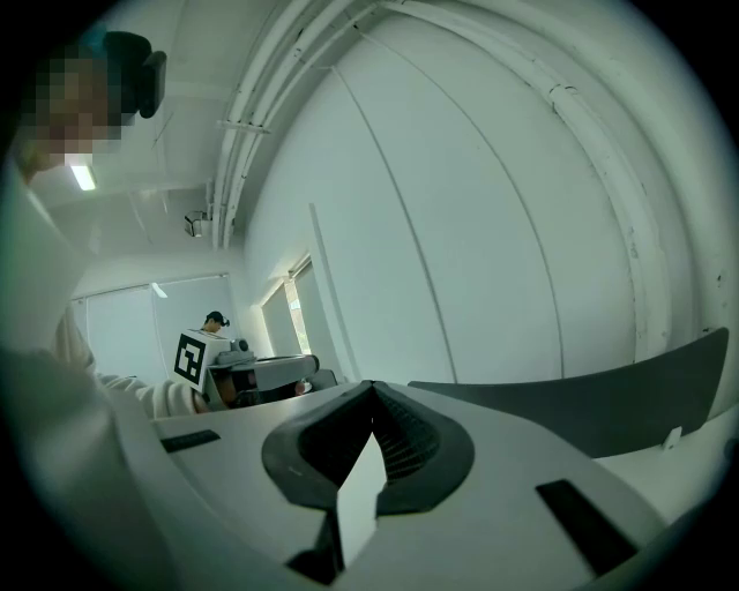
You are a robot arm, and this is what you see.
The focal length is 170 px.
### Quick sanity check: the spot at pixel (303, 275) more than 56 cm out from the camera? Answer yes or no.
Yes.

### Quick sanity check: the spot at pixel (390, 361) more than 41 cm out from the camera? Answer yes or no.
Yes.

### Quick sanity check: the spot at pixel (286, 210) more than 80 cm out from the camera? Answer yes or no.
Yes.

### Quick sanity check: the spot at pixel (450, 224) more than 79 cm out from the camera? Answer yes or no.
No.

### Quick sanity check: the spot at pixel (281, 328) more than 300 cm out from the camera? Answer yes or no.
No.

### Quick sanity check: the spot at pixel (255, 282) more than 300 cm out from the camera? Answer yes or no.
No.

